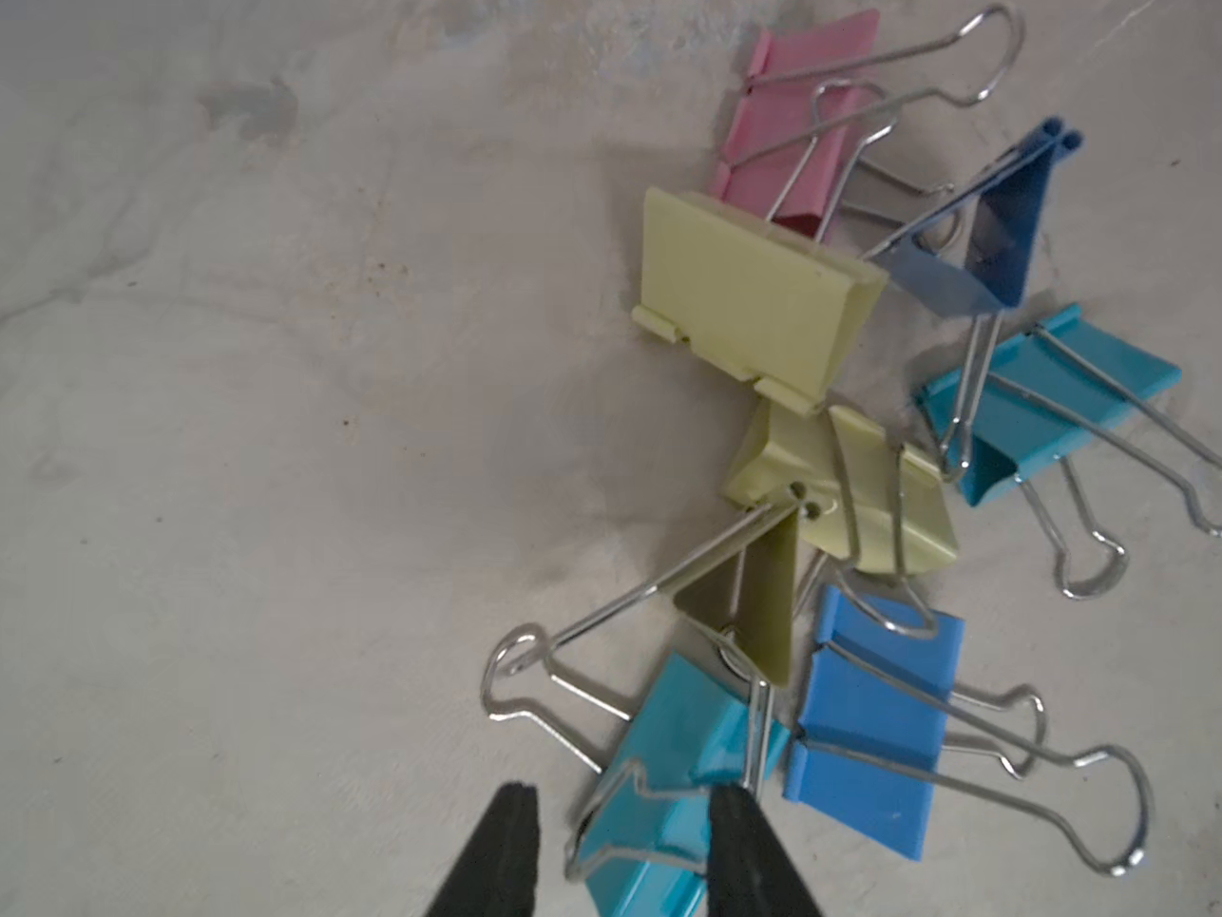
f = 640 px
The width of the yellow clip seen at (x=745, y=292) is 3.3 cm.
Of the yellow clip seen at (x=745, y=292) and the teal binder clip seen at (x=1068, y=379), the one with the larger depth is the teal binder clip.
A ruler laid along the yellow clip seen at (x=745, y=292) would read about 5.2 cm.
